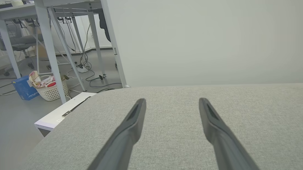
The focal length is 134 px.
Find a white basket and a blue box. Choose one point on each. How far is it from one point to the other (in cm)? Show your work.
White basket: at (53, 90), depth ≈ 115.4 cm
Blue box: at (23, 90), depth ≈ 119.8 cm
Difference in the image plane ≈ 35.0 cm
Depth difference = 119.8 − 115.4 = 4.4 cm
Distance = √(difference in the image plane² + depth difference²) = √(35.0² + 4.4²) = 35.3 cm
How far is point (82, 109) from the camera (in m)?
0.404
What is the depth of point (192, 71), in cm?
67.9
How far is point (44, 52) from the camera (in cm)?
203.2
